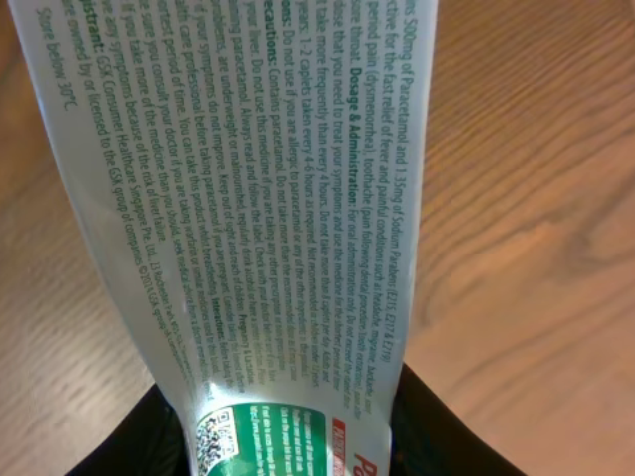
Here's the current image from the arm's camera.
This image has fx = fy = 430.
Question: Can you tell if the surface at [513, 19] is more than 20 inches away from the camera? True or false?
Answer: False.

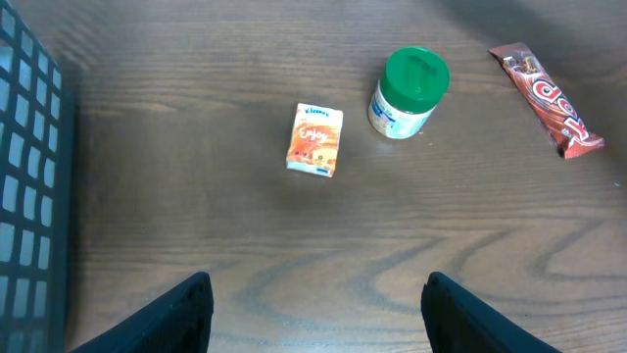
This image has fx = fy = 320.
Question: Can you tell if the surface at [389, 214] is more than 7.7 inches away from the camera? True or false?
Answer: True.

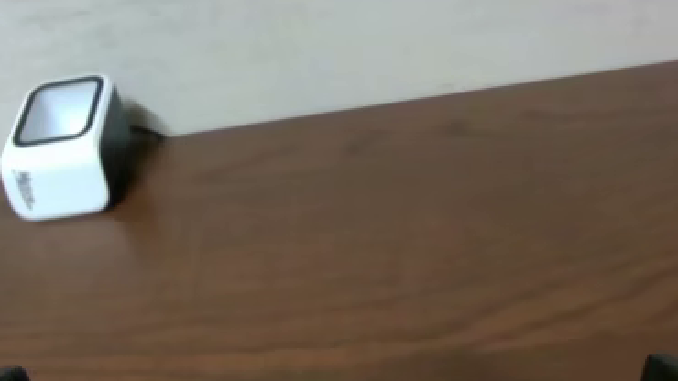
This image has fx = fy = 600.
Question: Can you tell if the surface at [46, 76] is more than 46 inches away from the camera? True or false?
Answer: False.

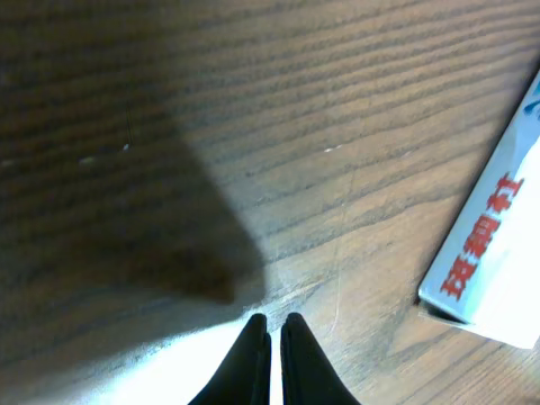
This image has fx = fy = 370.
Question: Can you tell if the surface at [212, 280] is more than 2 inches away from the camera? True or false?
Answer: True.

